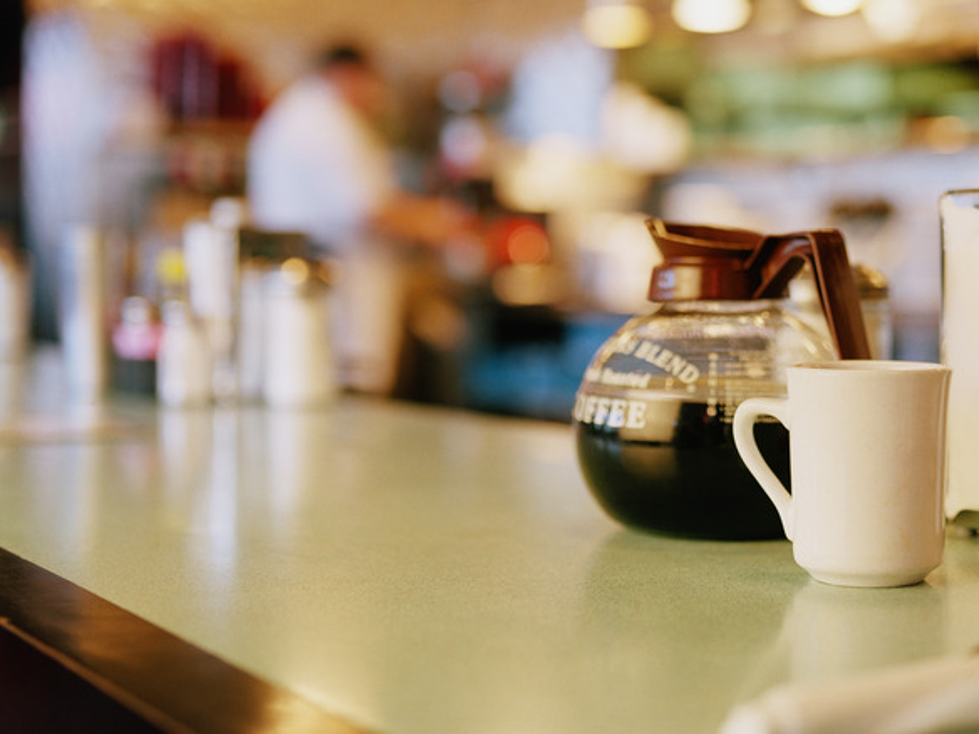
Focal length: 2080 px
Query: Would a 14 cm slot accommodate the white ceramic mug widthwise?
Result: Yes.
